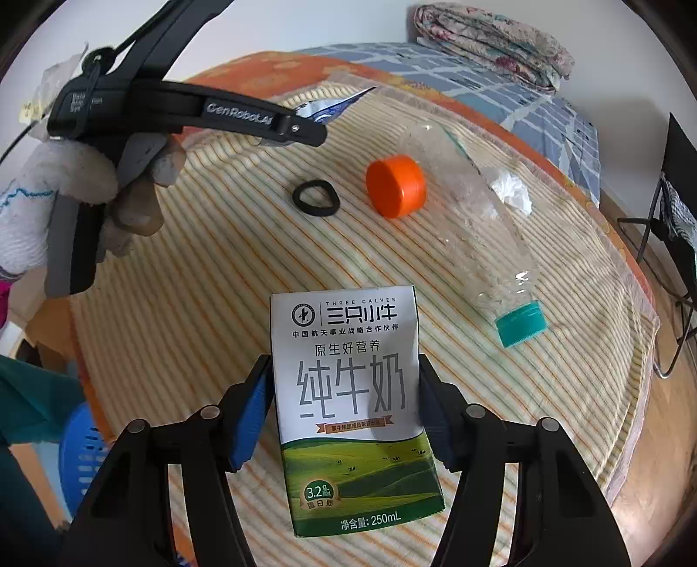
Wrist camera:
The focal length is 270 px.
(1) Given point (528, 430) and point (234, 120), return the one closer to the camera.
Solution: Point (528, 430)
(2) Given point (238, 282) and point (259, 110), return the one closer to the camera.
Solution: Point (259, 110)
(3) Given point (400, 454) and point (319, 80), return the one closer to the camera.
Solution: Point (400, 454)
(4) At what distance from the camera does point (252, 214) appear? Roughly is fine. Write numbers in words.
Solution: Twenty centimetres
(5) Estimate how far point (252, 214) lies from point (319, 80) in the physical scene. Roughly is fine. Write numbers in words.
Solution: Thirty-seven centimetres
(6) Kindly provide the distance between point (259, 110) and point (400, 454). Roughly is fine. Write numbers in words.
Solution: Sixteen centimetres
